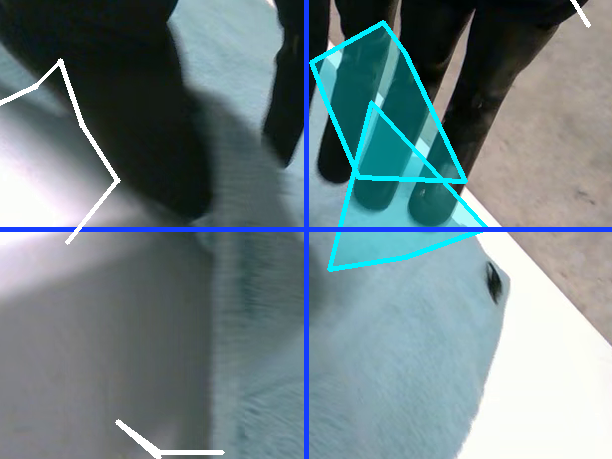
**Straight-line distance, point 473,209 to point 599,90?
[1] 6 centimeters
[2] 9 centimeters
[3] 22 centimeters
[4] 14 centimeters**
3

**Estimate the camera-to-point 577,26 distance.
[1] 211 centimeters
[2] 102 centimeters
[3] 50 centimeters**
3

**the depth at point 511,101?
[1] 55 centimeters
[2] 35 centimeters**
1

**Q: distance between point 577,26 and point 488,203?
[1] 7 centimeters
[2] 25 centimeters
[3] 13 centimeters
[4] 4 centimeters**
2

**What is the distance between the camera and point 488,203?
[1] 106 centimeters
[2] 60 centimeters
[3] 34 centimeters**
2

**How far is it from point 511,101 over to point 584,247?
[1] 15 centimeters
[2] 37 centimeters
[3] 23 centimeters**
3

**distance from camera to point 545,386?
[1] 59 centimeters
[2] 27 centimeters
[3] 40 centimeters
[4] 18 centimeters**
3

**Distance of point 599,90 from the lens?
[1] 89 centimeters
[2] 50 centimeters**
2

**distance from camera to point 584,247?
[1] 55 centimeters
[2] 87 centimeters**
1

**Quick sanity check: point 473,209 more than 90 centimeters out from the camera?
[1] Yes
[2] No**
2

